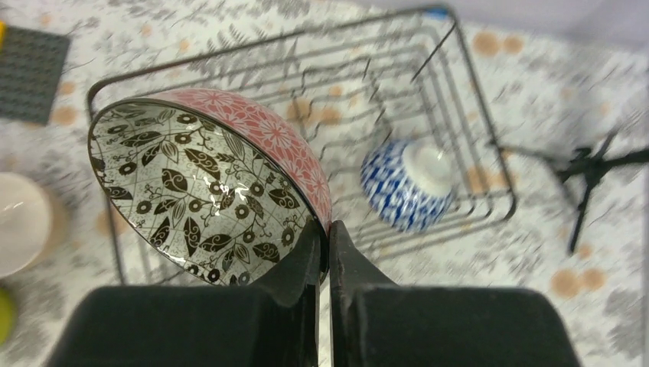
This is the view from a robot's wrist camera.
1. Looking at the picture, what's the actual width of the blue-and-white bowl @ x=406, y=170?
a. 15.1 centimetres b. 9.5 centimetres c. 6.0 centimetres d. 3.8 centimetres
b.
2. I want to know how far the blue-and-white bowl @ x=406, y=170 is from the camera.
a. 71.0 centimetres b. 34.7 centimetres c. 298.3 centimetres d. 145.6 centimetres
b.
